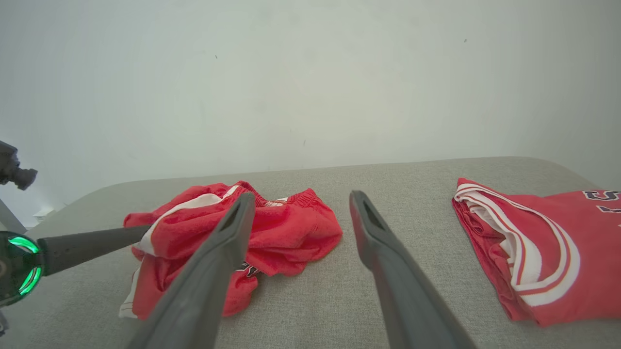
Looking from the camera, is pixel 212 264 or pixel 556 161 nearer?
pixel 212 264

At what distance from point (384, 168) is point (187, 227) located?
1.127 feet

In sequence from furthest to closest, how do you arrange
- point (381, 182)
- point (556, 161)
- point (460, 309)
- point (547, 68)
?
point (556, 161), point (547, 68), point (381, 182), point (460, 309)

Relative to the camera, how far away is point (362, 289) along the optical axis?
0.228m

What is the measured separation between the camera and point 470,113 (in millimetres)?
553

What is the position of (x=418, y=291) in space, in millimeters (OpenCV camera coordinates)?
(30, 27, 64)

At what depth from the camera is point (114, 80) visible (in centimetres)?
64.2

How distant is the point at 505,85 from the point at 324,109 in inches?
16.28

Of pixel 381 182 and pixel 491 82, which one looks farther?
pixel 491 82

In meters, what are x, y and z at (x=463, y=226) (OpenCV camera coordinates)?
(0.179, 0.041, 0.271)

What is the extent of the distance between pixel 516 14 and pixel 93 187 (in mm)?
1331

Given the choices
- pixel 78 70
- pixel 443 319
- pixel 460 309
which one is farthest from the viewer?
pixel 78 70

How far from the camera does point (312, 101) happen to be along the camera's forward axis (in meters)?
0.594

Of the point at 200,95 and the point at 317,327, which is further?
the point at 200,95

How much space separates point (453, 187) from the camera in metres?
0.350

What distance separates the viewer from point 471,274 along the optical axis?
22.2cm

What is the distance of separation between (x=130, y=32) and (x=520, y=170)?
90.8 centimetres

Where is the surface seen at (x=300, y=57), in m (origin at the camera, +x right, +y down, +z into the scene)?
(-0.021, -0.314, 0.549)

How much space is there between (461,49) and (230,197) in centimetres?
56.9

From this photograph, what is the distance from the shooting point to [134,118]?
27.21 inches

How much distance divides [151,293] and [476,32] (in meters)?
0.706

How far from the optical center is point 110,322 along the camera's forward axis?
237 millimetres

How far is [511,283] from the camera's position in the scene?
19.0 cm
